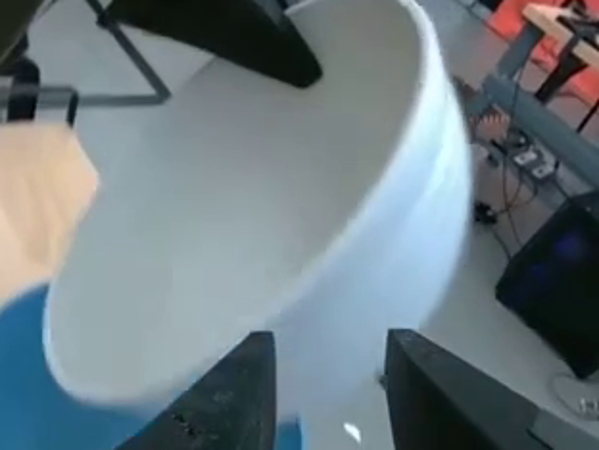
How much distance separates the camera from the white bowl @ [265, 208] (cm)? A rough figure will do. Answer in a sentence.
Along the camera's viewing axis, the white bowl @ [265, 208] is 24 cm out.
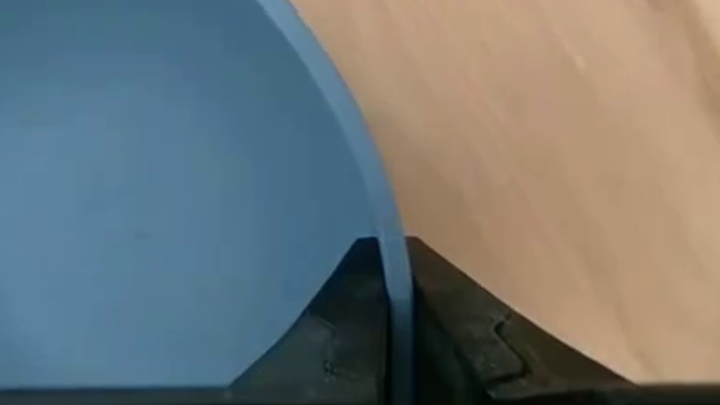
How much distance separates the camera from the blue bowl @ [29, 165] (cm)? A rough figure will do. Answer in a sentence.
Along the camera's viewing axis, the blue bowl @ [29, 165] is 13 cm out.
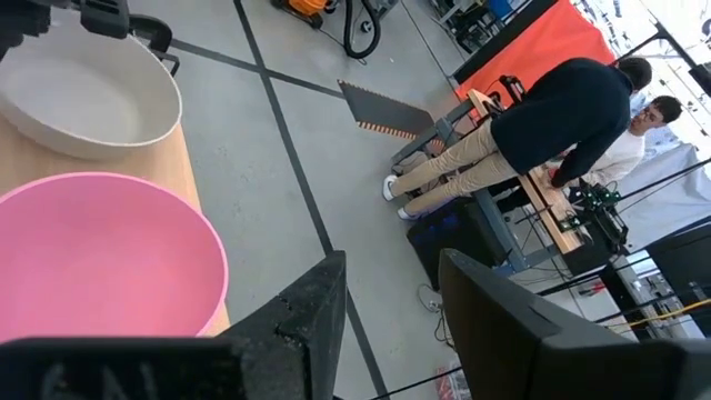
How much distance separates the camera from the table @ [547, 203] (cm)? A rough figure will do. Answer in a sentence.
Along the camera's viewing axis, the table @ [547, 203] is 218 cm out.
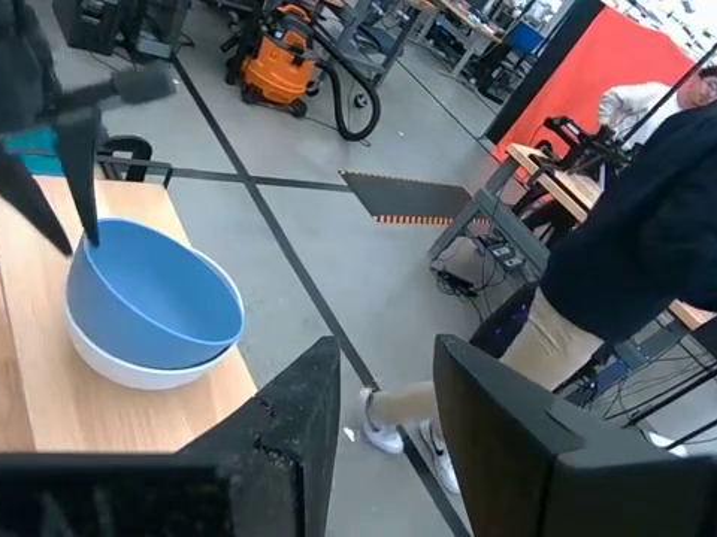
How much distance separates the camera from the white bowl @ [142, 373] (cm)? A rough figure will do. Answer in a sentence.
Along the camera's viewing axis, the white bowl @ [142, 373] is 36 cm out.
